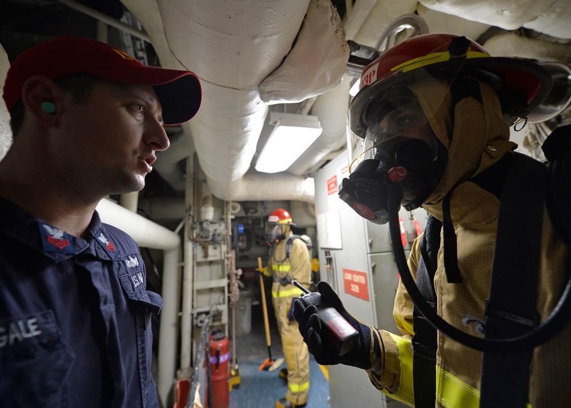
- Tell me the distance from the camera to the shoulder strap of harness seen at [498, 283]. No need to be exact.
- 41 centimeters
